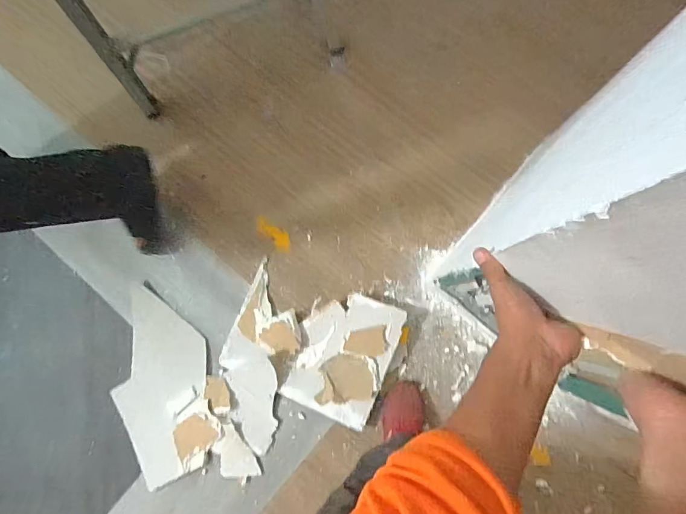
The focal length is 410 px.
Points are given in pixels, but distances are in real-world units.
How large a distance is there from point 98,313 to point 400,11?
1.238 meters

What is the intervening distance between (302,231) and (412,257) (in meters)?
0.311

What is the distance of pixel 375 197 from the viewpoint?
113.1cm

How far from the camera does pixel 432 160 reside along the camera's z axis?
1141 mm

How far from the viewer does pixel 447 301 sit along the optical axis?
1.064m

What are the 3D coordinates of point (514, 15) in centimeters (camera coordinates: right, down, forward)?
(47.7, -67.2, 113.9)

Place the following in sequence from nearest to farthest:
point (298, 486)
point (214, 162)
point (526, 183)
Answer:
point (526, 183), point (298, 486), point (214, 162)

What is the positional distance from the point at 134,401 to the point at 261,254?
515mm

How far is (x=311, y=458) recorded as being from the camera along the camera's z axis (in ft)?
3.506

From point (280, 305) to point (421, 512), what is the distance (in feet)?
2.885

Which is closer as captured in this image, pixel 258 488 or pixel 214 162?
pixel 258 488

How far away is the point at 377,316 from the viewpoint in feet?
3.373

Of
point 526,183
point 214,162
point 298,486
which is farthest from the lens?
point 214,162

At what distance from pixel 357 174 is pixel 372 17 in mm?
464

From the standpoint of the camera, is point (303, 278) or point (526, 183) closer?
point (526, 183)

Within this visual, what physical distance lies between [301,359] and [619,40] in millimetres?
1179

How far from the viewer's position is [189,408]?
1075mm

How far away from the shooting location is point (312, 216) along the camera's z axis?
1147mm

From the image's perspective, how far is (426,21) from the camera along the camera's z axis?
3.868ft

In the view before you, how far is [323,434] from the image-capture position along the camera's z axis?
1.061 m

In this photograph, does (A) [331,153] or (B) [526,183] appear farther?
(A) [331,153]

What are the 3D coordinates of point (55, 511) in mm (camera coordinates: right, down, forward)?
(-783, 693, 1115)

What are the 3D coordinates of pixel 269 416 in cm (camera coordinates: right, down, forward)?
(-19.3, 41.6, 106.7)
